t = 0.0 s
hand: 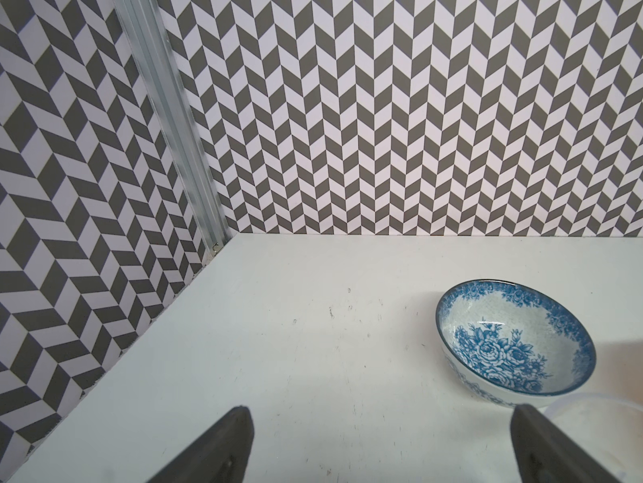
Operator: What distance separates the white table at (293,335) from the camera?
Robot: 0.291 m.
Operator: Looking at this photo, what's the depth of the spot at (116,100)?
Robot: 0.372 m.
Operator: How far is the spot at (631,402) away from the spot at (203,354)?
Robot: 0.370 m.
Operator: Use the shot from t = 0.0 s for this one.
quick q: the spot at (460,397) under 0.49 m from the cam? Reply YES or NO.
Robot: YES.
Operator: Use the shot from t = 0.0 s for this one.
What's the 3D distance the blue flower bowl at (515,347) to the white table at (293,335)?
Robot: 0.213 m.
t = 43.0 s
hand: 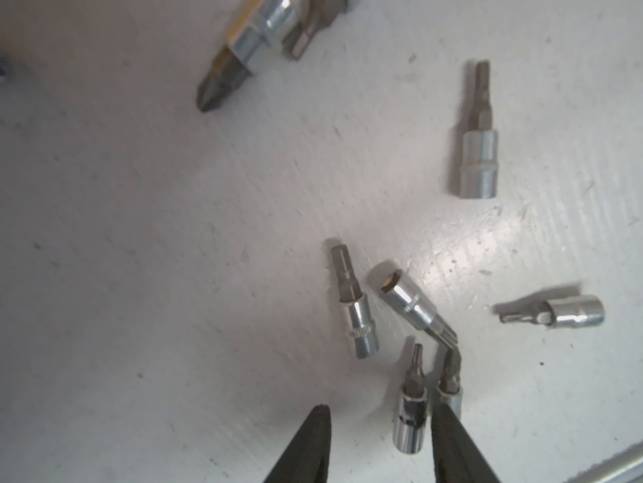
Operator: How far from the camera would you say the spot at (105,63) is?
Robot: 0.081 m.
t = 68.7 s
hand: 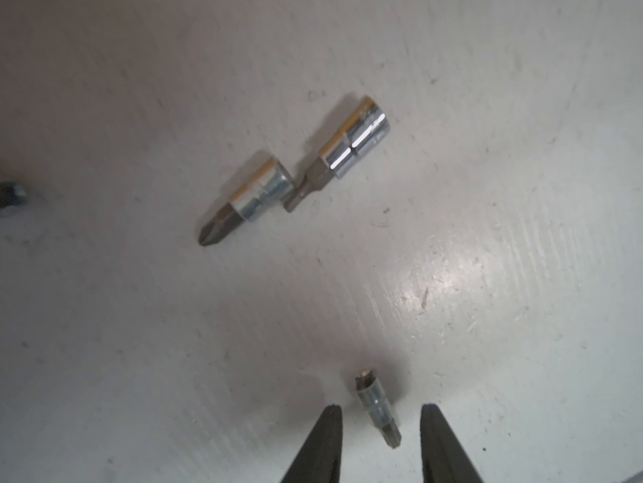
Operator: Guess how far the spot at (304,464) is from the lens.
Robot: 0.064 m.
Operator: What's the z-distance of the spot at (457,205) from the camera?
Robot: 0.090 m.
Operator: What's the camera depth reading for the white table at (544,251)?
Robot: 0.093 m.
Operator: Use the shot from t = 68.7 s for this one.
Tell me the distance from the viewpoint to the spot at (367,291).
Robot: 0.095 m.
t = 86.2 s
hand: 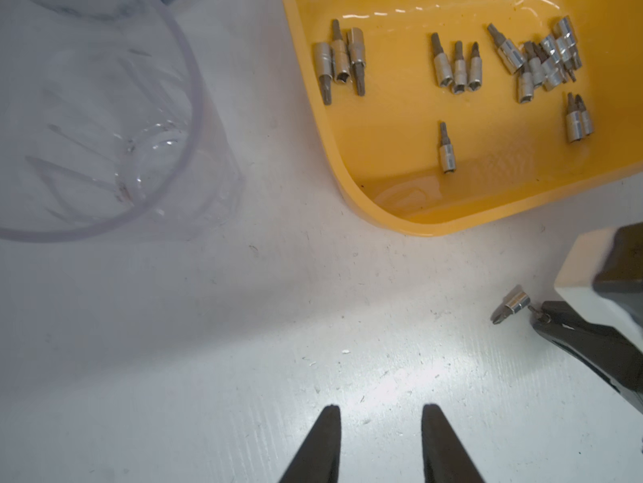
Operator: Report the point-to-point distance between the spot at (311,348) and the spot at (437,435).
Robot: 0.122 m.
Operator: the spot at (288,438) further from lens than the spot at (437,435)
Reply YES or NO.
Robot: YES.
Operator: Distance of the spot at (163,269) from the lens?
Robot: 0.179 m.
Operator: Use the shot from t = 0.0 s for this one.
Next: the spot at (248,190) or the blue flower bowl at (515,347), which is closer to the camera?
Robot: The blue flower bowl at (515,347).
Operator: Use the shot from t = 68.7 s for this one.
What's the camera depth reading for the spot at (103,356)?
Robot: 0.098 m.
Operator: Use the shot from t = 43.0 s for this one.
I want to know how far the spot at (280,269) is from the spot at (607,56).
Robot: 0.115 m.
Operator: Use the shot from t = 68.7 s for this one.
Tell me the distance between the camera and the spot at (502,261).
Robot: 0.093 m.
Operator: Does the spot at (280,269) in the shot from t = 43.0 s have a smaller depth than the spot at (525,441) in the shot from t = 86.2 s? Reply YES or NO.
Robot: YES.
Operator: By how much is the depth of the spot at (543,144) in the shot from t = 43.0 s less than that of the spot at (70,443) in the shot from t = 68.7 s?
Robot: 0.028 m.
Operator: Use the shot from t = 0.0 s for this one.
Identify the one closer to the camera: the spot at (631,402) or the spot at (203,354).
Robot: The spot at (631,402).
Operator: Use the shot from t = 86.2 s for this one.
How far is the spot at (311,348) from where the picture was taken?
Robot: 0.184 m.
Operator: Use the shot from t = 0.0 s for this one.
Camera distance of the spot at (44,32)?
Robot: 0.304 m.
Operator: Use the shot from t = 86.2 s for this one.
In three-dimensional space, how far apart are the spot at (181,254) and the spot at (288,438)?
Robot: 0.131 m.
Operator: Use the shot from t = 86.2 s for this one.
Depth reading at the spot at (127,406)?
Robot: 0.173 m.
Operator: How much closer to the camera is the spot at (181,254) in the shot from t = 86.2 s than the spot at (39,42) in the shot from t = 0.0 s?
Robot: 0.119 m.
